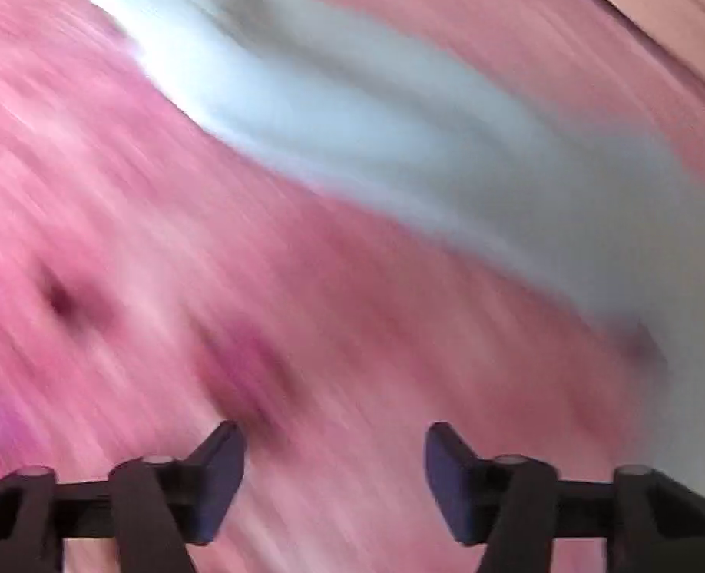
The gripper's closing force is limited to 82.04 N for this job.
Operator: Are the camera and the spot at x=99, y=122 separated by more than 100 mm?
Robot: Yes.
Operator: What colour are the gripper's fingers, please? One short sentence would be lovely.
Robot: The gripper's fingers are black.
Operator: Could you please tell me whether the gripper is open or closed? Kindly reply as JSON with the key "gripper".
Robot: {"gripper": "open"}
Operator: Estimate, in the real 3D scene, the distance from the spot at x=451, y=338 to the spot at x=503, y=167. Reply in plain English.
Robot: The direct distance between the spot at x=451, y=338 and the spot at x=503, y=167 works out to 112 mm.
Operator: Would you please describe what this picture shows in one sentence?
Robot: A blurry view from a gripper camera shows two dark fingers at the bottom edge, over a mottled pink surface crossed by a pale bluish-grey band.
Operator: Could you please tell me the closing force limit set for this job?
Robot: 82.04 N
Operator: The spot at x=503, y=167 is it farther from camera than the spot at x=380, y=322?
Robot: Yes.
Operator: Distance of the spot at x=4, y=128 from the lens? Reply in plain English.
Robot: The spot at x=4, y=128 has a depth from the camera of 195 mm.
